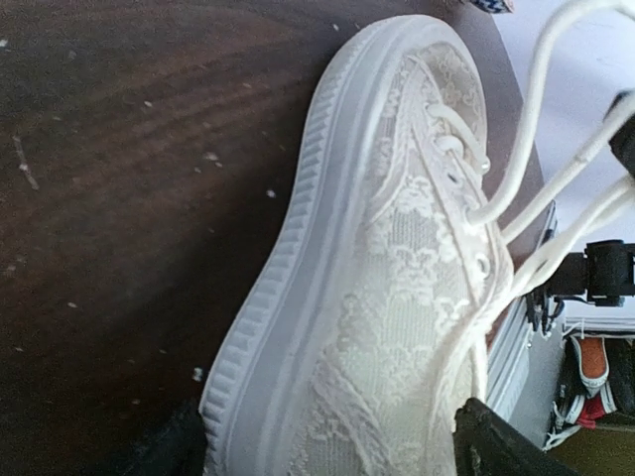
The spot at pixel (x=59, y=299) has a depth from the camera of 7.5 cm.
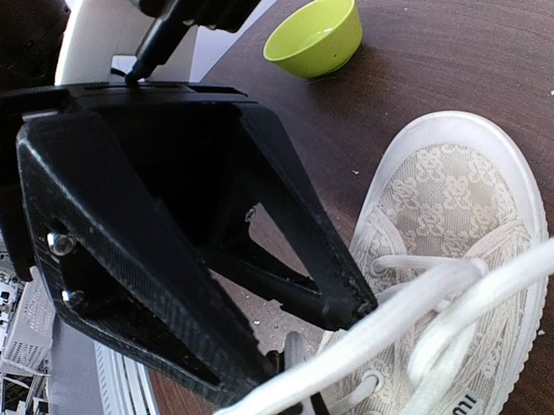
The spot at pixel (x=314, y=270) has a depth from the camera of 8.1 cm.
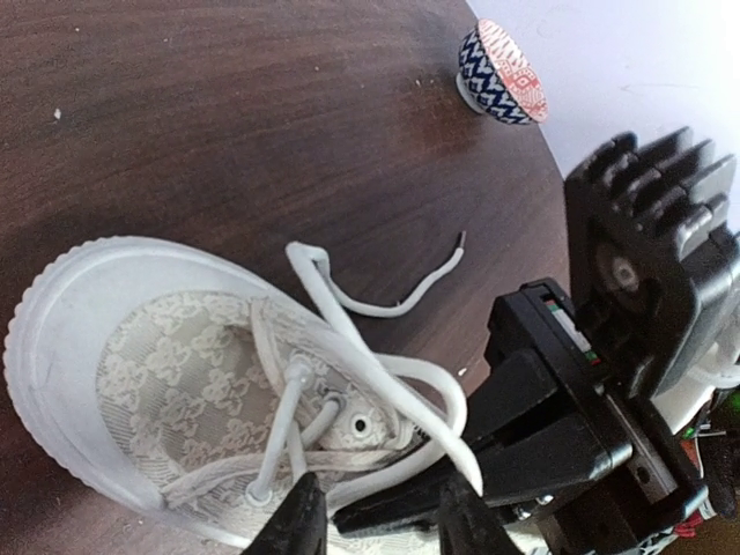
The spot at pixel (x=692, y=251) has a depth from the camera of 4.4 cm.
